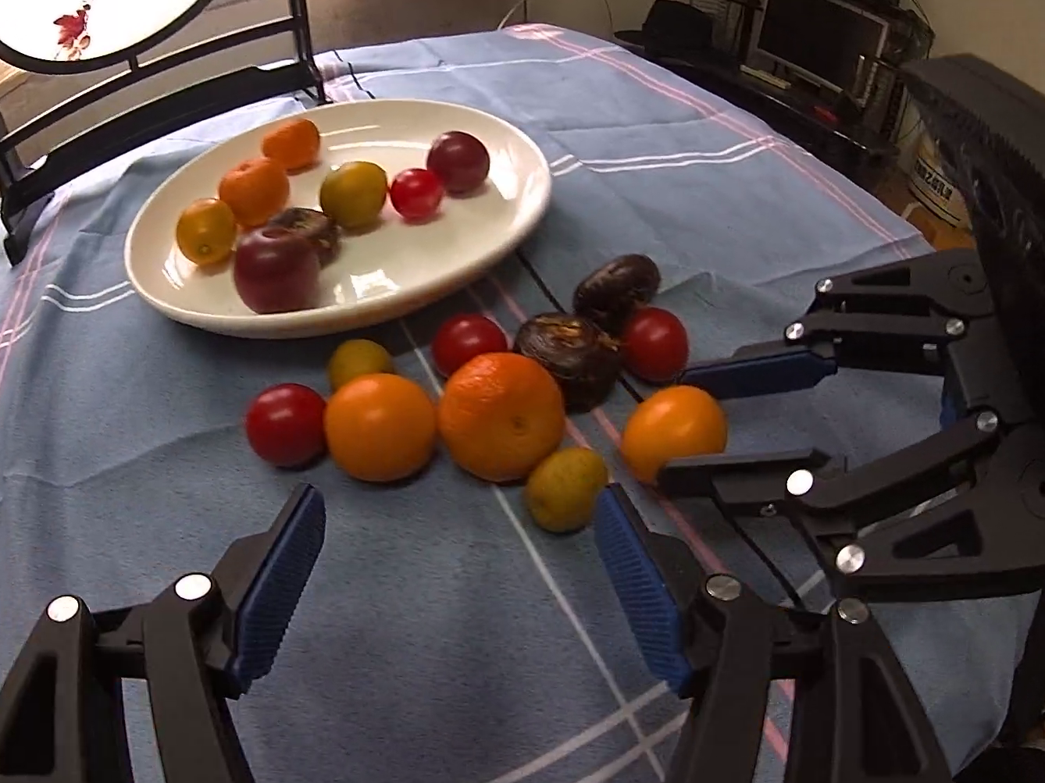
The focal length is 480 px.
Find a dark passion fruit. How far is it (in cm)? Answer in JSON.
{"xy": [579, 356], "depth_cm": 17.6}
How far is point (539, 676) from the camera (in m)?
0.121
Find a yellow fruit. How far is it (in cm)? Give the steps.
Pixel: (562, 490)
Endpoints: (544, 529), (583, 448)
Size in the image = √((583 - 544)² + (529 - 448)²) = 90 px
Physical size ≈ 2.8 cm
Depth = focal length × physical size / size in the image = 480 × 2.8 / 90 = 14.9 cm
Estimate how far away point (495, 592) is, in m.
0.140
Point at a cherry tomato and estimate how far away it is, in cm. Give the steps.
Pixel: (284, 423)
Endpoints: (285, 383), (285, 467)
Size in the image = 467 - 383 = 84 px
Physical size ≈ 3.0 cm
Depth = focal length × physical size / size in the image = 480 × 3.0 / 84 = 17.1 cm
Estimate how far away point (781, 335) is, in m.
0.204
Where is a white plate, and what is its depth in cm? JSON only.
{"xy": [388, 272], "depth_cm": 23.6}
